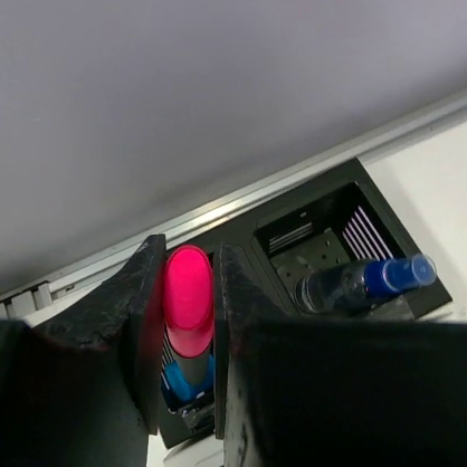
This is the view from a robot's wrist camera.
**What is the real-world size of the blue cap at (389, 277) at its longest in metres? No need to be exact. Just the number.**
0.04

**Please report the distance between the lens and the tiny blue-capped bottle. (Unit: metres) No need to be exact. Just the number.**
0.28

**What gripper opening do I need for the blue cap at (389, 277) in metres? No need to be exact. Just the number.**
0.02

